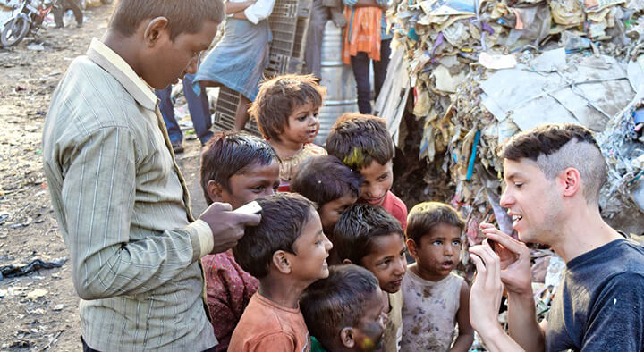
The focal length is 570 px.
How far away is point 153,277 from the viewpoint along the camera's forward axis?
1487 millimetres

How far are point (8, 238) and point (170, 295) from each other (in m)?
4.05

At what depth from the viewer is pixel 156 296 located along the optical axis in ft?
5.40

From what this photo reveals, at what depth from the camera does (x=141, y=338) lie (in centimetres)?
166

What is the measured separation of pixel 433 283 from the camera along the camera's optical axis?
2.67 meters

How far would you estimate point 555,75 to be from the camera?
14.3ft

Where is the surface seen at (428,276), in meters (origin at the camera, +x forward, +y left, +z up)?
(2.70, -0.50, -0.47)

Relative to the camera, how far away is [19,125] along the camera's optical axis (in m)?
7.88

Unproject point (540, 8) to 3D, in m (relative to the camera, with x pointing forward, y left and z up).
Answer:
(4.64, -1.77, 1.35)

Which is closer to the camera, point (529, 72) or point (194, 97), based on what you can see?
point (529, 72)

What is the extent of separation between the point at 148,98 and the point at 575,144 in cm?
145

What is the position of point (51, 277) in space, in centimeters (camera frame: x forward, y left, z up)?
(440, 207, -78)

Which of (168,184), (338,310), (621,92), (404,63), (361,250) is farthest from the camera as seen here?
(404,63)

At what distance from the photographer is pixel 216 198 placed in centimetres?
249

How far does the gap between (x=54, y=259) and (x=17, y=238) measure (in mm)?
650

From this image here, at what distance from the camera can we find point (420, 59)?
5.05 metres

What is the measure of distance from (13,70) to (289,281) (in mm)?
10355

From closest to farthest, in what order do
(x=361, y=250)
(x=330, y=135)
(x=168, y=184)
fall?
(x=168, y=184), (x=361, y=250), (x=330, y=135)

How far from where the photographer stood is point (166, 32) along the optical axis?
1.52m

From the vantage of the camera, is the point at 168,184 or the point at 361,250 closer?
the point at 168,184

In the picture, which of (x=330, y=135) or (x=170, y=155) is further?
(x=330, y=135)

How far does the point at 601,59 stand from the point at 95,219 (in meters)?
4.16

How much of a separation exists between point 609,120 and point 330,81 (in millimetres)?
3170
